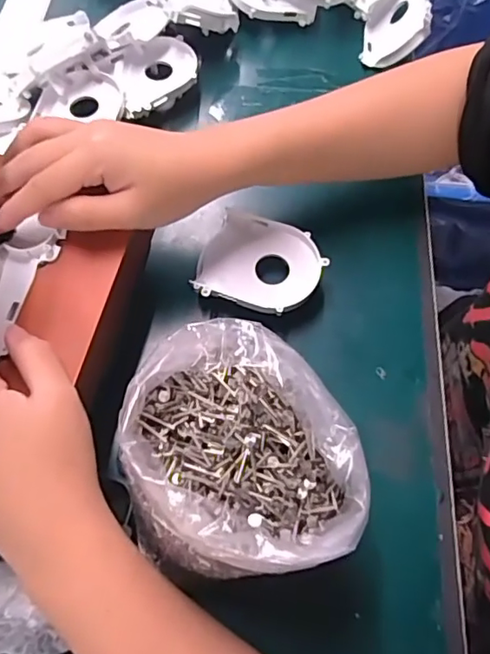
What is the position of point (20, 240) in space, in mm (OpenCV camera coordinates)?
(-133, -54, 327)

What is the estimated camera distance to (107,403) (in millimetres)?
367

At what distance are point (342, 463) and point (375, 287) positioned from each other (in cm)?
17.0

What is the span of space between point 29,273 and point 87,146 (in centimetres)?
8.2

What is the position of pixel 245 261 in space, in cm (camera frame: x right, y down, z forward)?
(0.0, -4.9, 38.3)

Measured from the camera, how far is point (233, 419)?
275 millimetres

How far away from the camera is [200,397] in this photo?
10.97 inches

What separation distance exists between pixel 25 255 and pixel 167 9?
25.1 centimetres

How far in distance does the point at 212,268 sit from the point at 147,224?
0.074 m

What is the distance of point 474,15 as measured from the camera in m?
0.771

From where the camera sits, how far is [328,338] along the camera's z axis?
1.250 ft

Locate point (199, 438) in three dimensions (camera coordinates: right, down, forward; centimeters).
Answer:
(-2.2, 5.0, 27.2)

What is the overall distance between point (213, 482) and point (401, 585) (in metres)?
0.142

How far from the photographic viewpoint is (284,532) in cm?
25.5

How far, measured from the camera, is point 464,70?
1.131 ft

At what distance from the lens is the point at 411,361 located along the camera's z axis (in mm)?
377

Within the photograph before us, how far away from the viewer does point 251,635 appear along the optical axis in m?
0.312
